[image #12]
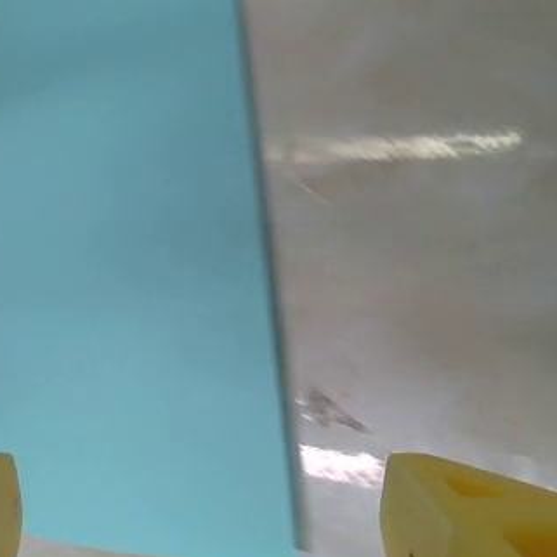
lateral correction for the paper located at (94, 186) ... left: 24 mm
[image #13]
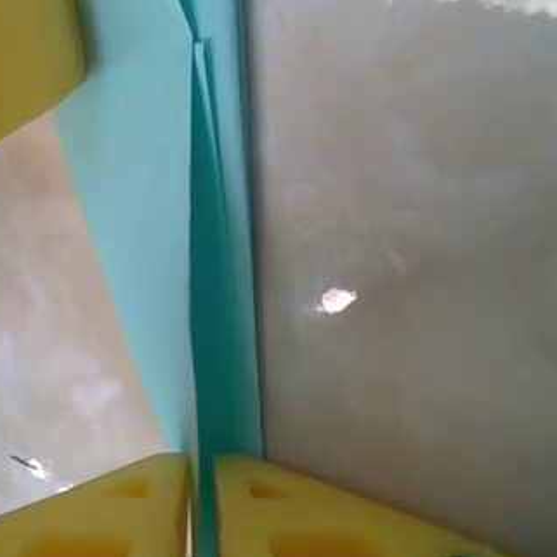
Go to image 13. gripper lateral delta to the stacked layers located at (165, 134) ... left: 5 mm
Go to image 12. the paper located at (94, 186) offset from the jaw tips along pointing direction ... 73 mm
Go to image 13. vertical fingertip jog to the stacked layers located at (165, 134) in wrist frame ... up: 47 mm
